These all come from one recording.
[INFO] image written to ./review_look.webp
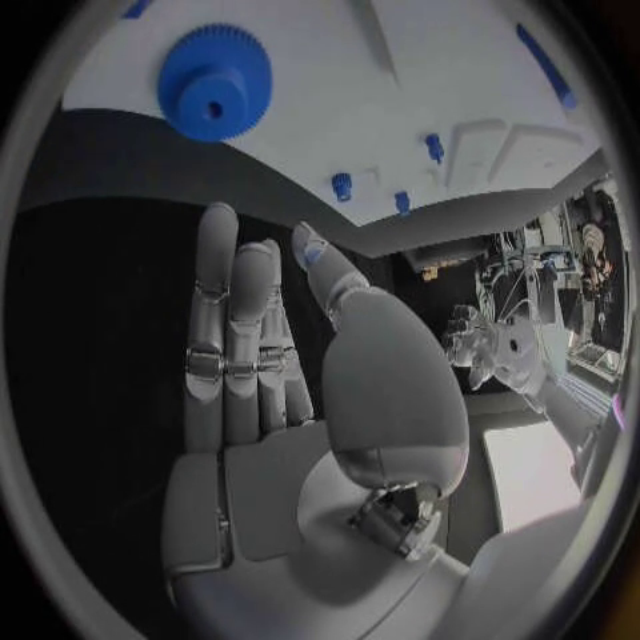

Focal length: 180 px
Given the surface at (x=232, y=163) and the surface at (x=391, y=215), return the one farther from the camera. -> the surface at (x=391, y=215)
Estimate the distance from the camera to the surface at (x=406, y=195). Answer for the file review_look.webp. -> 0.207 m
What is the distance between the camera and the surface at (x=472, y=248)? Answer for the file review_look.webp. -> 0.973 m
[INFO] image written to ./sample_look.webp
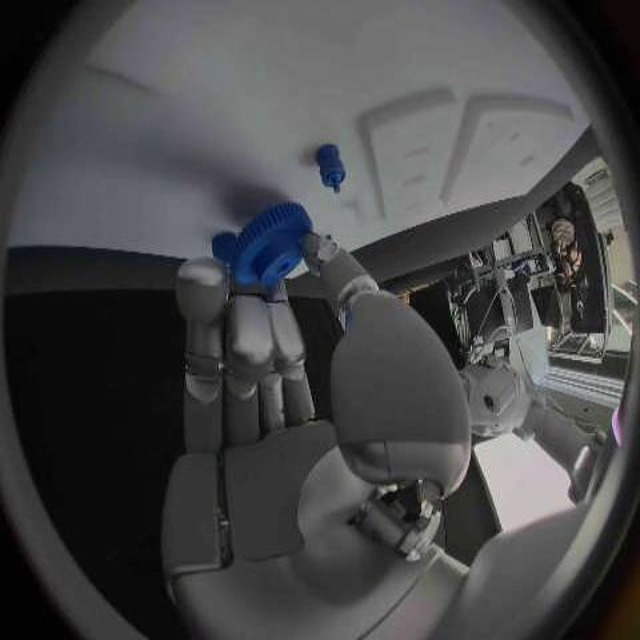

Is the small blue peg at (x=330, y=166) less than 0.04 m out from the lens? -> no
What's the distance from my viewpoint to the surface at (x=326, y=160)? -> 0.081 m
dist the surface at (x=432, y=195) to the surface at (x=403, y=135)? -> 0.089 m
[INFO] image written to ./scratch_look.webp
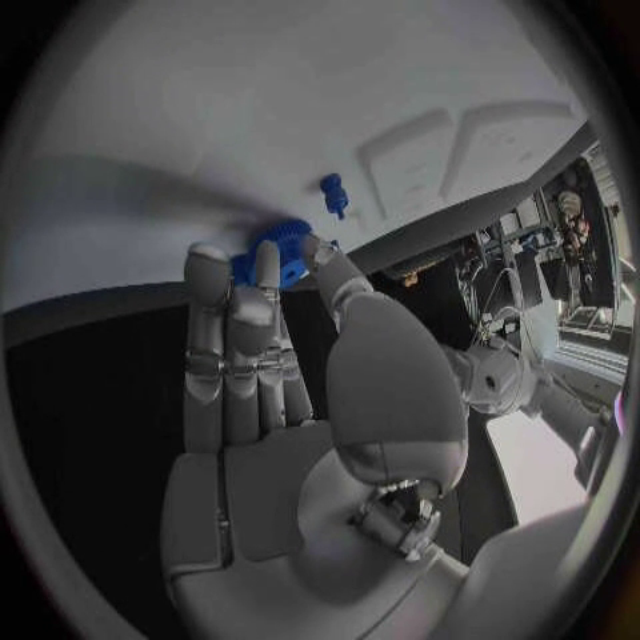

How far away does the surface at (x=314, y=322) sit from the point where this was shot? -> 1.135 m
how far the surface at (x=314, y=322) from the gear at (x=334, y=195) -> 1.044 m
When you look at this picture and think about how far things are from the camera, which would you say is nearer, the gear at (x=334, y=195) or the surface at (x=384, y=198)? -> the gear at (x=334, y=195)
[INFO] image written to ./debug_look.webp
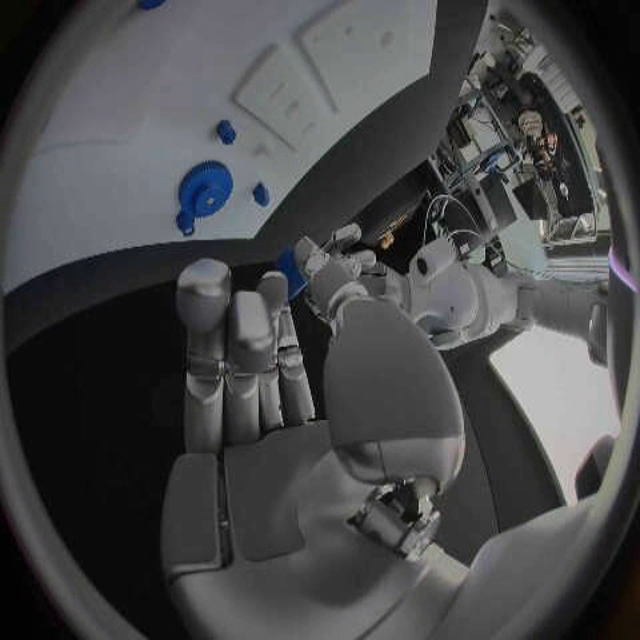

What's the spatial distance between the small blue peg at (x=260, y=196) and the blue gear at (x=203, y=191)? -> 0.085 m
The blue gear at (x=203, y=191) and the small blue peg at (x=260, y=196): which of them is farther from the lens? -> the small blue peg
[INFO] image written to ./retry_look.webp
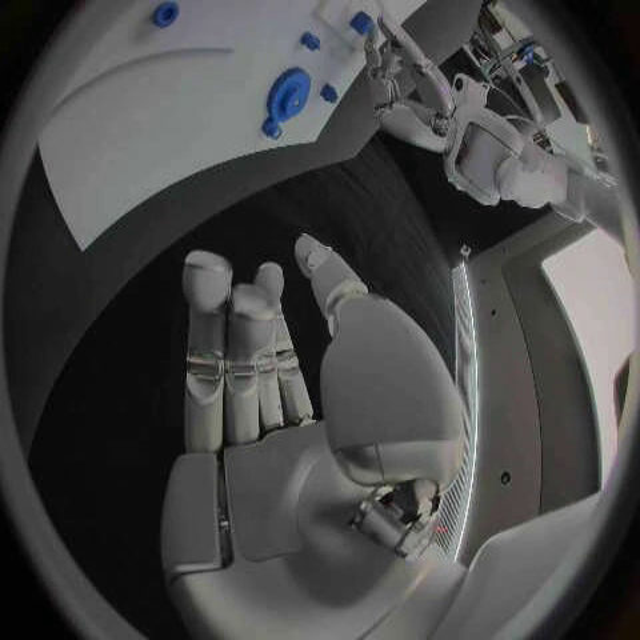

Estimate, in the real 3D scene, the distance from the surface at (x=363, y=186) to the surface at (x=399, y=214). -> 0.533 m
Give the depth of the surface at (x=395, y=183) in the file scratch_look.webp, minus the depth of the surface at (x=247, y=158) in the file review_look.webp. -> -0.023 m
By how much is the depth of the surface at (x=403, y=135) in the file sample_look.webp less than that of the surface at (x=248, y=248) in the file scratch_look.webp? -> 0.071 m
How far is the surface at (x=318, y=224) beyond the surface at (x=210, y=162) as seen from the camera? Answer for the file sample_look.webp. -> 0.090 m
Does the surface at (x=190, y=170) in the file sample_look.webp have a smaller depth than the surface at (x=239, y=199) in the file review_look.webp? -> yes
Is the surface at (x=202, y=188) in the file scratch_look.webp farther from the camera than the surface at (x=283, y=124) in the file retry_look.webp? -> no
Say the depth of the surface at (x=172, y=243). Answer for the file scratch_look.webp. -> 0.088 m
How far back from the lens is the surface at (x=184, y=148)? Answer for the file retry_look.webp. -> 0.114 m
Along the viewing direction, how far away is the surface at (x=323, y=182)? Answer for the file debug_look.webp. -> 0.312 m
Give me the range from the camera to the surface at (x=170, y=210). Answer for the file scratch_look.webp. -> 0.066 m
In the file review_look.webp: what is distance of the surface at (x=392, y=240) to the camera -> 0.479 m
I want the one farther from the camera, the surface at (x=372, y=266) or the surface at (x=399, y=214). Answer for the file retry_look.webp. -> the surface at (x=399, y=214)
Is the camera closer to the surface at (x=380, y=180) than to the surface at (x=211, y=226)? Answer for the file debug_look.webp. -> no
